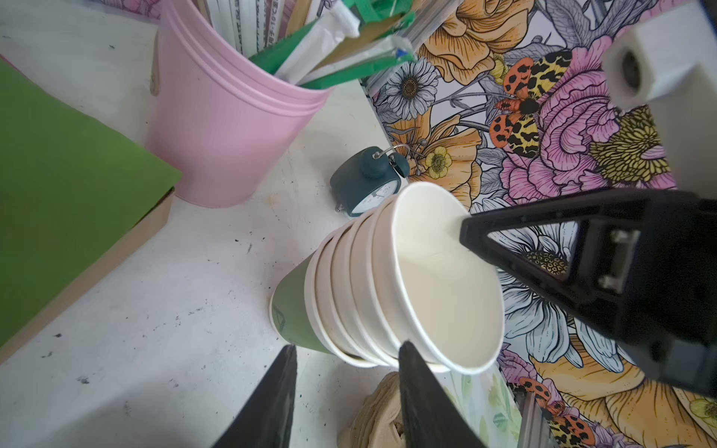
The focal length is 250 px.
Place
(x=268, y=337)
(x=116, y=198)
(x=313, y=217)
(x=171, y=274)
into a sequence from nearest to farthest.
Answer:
(x=116, y=198) < (x=171, y=274) < (x=268, y=337) < (x=313, y=217)

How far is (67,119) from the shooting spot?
0.155 meters

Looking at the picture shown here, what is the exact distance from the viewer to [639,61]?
0.120 m

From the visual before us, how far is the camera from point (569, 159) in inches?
16.23

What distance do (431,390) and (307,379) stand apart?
21.1cm

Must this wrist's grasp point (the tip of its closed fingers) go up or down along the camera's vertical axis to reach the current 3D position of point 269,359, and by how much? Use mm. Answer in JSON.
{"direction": "down", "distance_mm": 71}

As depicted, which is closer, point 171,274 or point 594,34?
point 171,274

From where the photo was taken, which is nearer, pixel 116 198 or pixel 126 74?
pixel 116 198

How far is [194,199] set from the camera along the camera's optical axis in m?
0.230

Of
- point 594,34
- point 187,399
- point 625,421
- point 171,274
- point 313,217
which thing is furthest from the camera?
point 625,421

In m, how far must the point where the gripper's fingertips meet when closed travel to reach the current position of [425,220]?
0.094

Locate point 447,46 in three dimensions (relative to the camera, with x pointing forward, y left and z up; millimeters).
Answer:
(496, -193, 312)

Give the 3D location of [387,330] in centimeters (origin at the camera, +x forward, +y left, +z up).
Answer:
(10.8, -1.7, -4.6)

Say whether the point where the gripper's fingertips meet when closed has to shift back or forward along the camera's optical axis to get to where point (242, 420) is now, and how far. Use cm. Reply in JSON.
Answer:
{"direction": "back", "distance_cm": 3.2}

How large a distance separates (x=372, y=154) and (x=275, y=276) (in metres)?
0.169

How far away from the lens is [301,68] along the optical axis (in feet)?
0.440

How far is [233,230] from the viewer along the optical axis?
0.250 meters

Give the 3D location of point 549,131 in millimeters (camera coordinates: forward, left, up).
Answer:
(422, -336, 131)

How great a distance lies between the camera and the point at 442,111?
1.728ft

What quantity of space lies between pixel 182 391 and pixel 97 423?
44 mm

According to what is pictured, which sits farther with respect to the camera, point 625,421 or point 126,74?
point 625,421

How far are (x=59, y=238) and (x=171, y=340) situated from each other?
0.098 meters

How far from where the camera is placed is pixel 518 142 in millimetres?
453

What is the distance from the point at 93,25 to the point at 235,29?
0.583ft

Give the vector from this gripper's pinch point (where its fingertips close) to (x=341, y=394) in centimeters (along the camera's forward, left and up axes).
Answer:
(16.5, 0.7, -12.1)

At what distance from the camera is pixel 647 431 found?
16.66 inches

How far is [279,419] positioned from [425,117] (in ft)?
1.883
